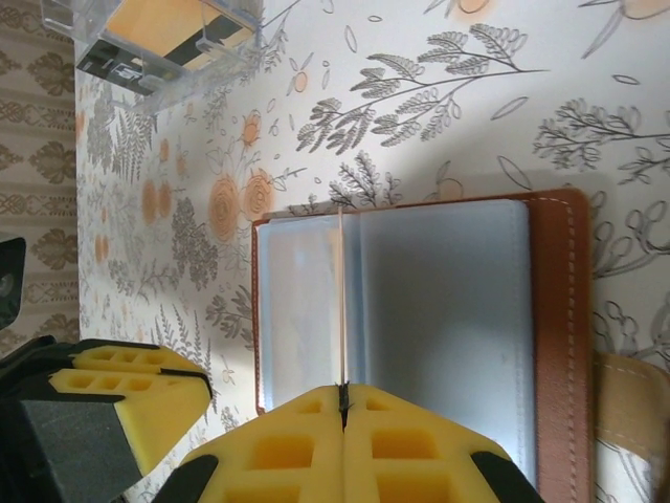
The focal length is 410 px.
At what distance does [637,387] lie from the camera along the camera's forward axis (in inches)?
3.70

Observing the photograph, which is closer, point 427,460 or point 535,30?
point 427,460

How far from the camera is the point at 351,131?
16.6cm

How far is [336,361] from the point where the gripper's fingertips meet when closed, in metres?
0.066

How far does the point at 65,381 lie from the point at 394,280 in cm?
14.6

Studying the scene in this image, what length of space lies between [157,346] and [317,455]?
17.4 cm

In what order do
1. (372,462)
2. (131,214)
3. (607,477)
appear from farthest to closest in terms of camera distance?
(131,214)
(607,477)
(372,462)

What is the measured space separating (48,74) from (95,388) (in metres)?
0.690

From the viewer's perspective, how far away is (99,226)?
1.671 ft

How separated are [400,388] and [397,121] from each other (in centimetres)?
9.3

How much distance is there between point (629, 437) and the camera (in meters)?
0.096

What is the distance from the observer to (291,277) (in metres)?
0.179

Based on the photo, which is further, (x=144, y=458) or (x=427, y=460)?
(x=144, y=458)

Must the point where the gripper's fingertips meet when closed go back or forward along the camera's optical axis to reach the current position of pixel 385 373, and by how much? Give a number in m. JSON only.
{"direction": "forward", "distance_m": 0.046}

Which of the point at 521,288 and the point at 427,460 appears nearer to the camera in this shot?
the point at 427,460

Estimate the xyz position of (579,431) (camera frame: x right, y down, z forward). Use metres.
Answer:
(0.059, 0.044, 0.099)

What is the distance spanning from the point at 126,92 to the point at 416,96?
1.232 ft

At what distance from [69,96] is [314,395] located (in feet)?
2.568

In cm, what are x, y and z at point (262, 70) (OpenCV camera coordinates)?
(-4.0, -9.5, 21.5)

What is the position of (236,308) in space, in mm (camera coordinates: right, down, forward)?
(-61, 34, 243)

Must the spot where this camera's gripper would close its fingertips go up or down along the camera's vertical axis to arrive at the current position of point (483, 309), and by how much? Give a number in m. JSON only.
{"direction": "up", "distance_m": 0.020}

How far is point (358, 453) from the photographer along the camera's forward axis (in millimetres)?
64

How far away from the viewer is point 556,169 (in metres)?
0.107

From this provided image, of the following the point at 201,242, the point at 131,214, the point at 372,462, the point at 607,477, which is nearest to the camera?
the point at 372,462

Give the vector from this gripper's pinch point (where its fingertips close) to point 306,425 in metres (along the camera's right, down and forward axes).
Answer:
(-0.007, -0.005, -0.021)

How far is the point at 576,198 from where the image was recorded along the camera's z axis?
100 millimetres

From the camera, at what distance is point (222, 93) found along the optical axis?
25.0cm
